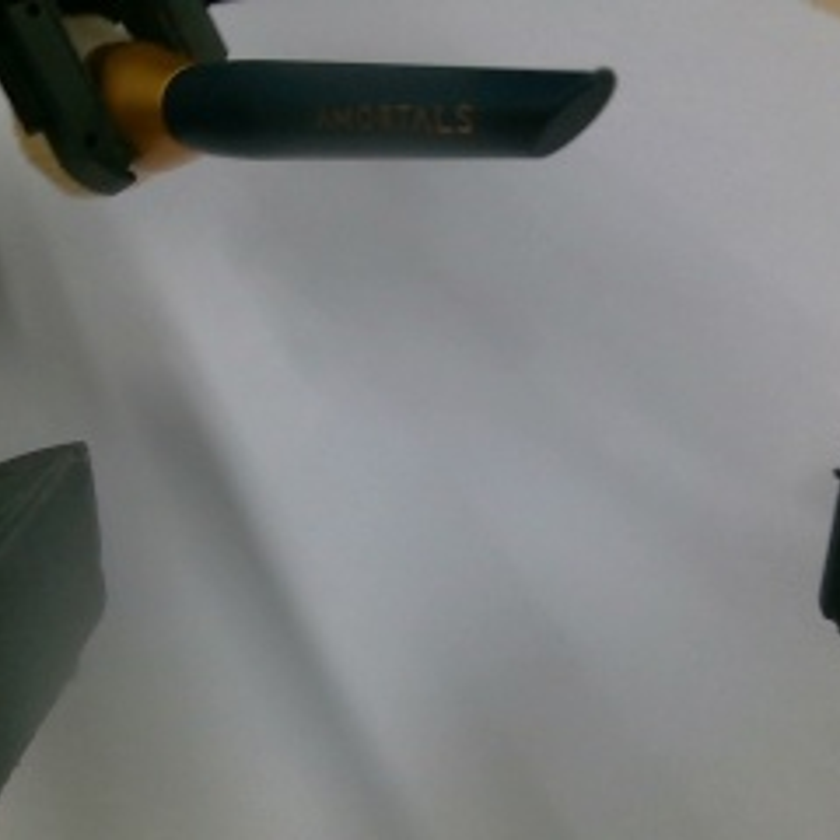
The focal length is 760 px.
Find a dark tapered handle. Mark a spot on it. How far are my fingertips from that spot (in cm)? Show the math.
Where the fingertips would meet: pixel (450, 462), depth ≈ 11.2 cm
Dark tapered handle: pixel (250, 110), depth ≈ 13.3 cm
Ahead = object depth - fingertip depth = 13.3 - 11.2 = 2.1 cm
Right of the fingertips ≈ -3.3 cm
Down from the fingertips ≈ -6.0 cm
Distance = sqrt(ahead^2 + right^2 + down^2) = sqrt(2.1^2 + (-3.3)^2 + (-6.0)^2) = 7.2 cm
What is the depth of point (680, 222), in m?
0.304
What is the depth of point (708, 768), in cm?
17.5
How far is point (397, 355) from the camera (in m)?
0.266
